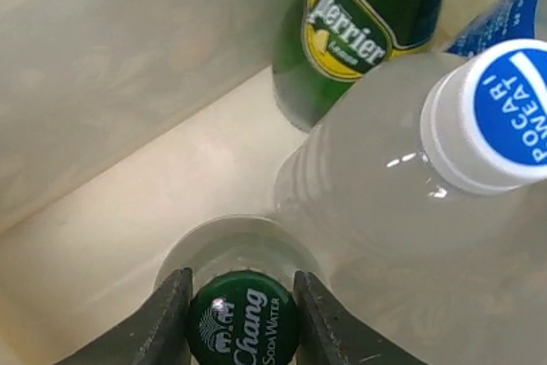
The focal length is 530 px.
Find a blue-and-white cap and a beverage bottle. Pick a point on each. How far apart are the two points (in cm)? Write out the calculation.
Blue-and-white cap: at (509, 117), depth: about 10.5 cm
Beverage bottle: at (367, 10), depth: about 17.9 cm
Gap in the image plane: about 5.3 cm
Depth gap = 17.9 - 10.5 = 7.4 cm
Total distance = sqrt(gap in the image plane^2 + depth gap^2) = sqrt(5.3^2 + 7.4^2) = 9.1 cm
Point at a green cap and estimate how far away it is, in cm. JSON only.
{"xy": [244, 315], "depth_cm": 10.8}
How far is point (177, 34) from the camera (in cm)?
21.9
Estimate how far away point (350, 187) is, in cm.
16.1
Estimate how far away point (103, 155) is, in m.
0.29
